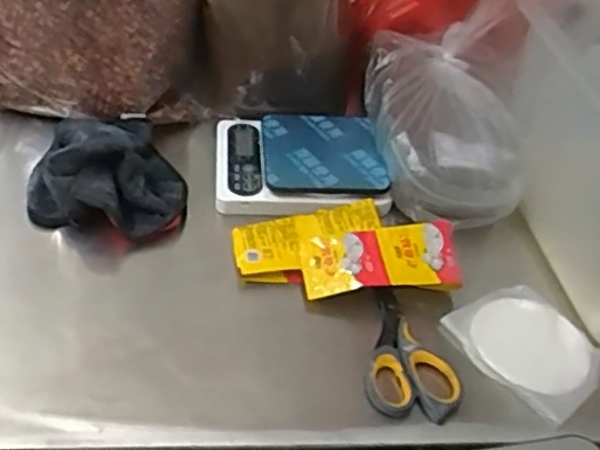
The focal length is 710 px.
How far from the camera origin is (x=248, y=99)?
2.571 feet

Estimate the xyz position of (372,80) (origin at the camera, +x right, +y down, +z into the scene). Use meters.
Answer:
(0.076, -0.153, 0.749)

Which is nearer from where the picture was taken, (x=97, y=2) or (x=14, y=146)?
(x=97, y=2)

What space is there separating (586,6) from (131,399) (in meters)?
0.59

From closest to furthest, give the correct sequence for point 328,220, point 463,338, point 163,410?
point 163,410 → point 463,338 → point 328,220

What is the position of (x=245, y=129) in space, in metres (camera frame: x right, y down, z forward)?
(-0.060, -0.105, 0.768)

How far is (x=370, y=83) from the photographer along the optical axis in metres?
0.75

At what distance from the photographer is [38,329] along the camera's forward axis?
570mm

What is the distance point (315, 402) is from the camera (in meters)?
0.54

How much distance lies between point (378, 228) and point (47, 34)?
38.0cm

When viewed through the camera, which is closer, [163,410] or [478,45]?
[163,410]

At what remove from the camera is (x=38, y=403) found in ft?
1.68

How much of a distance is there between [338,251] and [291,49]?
22.9cm

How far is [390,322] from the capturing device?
23.67 inches

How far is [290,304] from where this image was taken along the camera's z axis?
0.62 meters

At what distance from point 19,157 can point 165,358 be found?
35.6 centimetres

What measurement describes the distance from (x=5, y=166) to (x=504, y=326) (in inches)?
21.82

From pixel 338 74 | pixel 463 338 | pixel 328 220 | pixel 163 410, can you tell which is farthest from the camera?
pixel 338 74

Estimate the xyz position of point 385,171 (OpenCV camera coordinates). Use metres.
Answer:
(0.085, -0.054, 0.707)

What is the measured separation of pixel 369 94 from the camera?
74.8cm

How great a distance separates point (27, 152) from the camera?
0.79m

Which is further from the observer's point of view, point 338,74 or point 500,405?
point 338,74

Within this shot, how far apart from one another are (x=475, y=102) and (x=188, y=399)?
0.42 m
